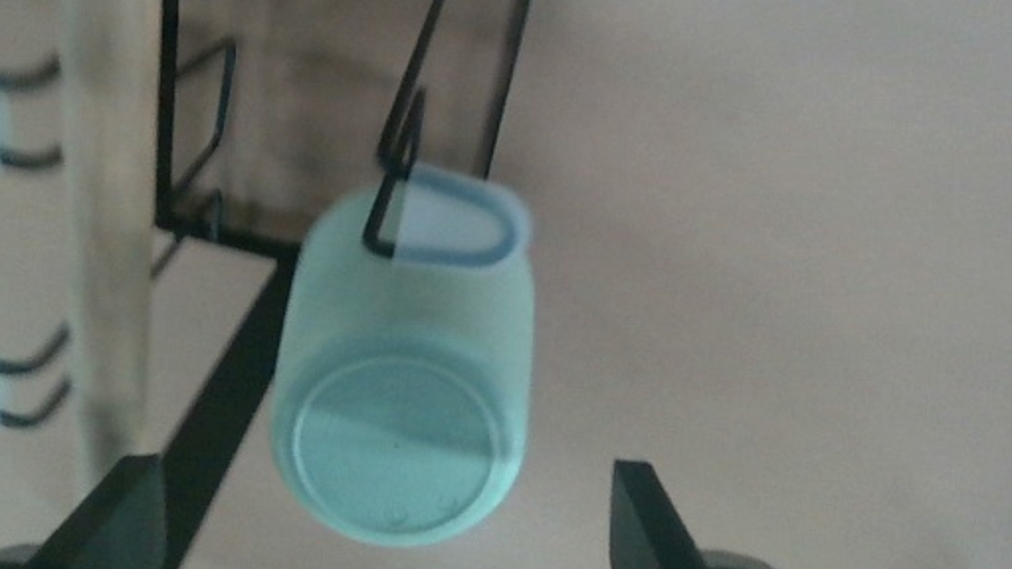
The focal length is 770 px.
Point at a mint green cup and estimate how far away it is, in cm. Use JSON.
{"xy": [403, 385], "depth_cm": 17.8}
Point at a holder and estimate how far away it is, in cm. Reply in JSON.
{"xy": [204, 147], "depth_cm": 31.1}
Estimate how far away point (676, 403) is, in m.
0.342
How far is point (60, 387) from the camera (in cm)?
37.2
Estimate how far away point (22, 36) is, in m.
0.301
